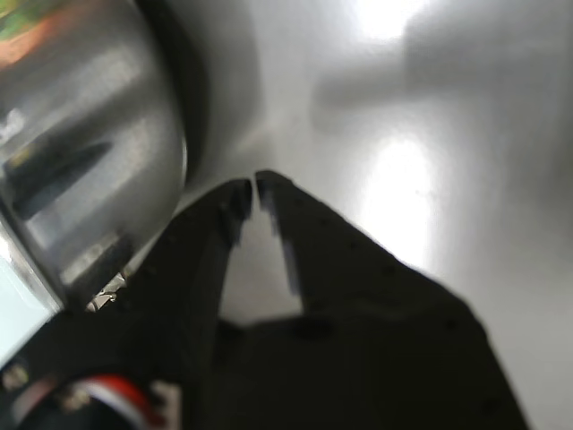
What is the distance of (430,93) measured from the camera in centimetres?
10.6

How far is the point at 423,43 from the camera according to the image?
0.097 meters

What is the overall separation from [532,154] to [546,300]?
0.069m

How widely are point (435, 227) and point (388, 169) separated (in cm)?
3.0

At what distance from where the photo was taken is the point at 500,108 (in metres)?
0.095

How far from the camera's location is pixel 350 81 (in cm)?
12.0

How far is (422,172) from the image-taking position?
0.418ft

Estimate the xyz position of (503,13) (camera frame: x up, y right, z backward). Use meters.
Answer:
(0.055, 0.061, -0.076)

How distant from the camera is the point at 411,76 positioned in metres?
0.106

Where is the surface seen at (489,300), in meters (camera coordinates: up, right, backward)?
(-0.036, 0.092, -0.143)

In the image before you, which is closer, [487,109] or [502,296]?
[487,109]

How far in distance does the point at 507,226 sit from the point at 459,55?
6.4 cm

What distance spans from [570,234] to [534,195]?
2.2cm

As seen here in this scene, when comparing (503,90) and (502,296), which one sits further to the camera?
(502,296)

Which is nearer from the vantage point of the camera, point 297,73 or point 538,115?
point 538,115

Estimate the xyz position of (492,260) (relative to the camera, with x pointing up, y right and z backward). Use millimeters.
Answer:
(-17, 84, -131)

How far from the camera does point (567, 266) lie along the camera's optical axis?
0.358 feet

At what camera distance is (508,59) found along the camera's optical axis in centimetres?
8.4

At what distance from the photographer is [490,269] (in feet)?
0.438

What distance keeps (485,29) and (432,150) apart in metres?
0.048
